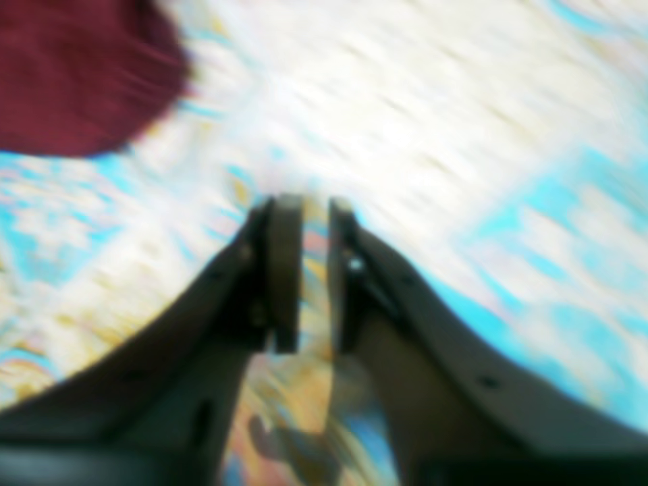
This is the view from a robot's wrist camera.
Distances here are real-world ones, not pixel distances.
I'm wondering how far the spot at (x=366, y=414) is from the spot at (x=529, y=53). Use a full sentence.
From the spot at (x=529, y=53) to the spot at (x=366, y=414) it is 5.9 in.
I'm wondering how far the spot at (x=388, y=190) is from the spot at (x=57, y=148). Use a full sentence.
From the spot at (x=57, y=148) to the spot at (x=388, y=190) it is 6.7 in.
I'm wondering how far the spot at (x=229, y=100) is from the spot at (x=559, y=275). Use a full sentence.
From the spot at (x=559, y=275) to the spot at (x=229, y=100) it is 5.9 in.
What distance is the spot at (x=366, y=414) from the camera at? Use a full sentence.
The spot at (x=366, y=414) sits 5.8 in from the camera.
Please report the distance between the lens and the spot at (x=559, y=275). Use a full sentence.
The image puts the spot at (x=559, y=275) at a depth of 5.2 in.
